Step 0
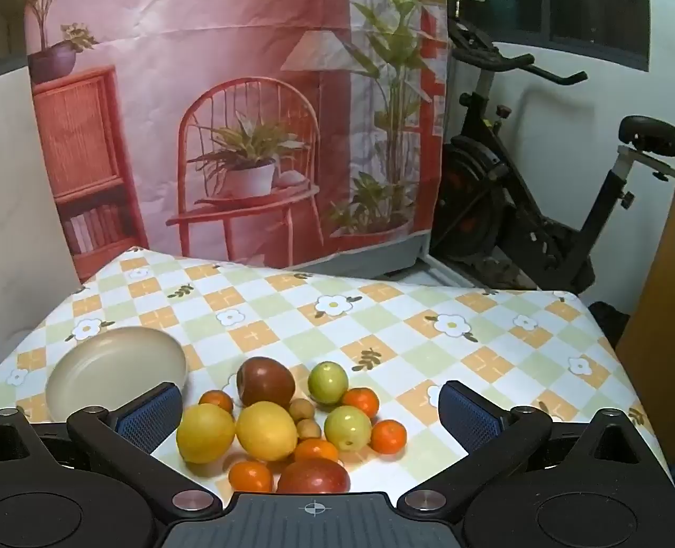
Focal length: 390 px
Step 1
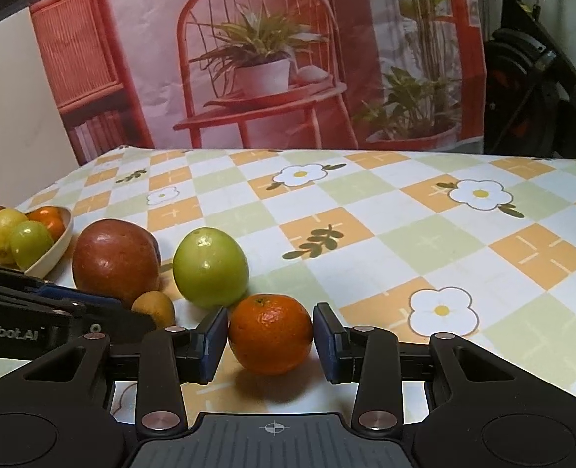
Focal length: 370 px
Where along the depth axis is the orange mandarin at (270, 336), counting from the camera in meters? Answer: 0.139 metres.
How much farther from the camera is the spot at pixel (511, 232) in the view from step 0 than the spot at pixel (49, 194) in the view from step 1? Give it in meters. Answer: 0.855 metres.
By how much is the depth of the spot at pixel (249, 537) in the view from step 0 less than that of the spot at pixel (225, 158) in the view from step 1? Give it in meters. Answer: 0.415 metres.
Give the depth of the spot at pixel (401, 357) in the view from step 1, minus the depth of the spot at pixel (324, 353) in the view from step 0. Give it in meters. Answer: -0.425 metres.
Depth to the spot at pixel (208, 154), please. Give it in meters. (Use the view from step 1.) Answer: 0.492 metres.
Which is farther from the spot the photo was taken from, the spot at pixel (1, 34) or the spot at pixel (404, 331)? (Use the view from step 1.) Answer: The spot at pixel (1, 34).
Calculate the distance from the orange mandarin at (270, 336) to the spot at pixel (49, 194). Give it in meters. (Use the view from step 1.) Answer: 0.534 metres.
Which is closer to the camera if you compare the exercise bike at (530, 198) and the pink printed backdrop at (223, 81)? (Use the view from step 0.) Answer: The pink printed backdrop.
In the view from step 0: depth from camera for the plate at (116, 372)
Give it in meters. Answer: 0.451 metres.
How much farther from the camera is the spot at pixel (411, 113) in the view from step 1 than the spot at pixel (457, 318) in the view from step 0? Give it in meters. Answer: 0.424 metres.
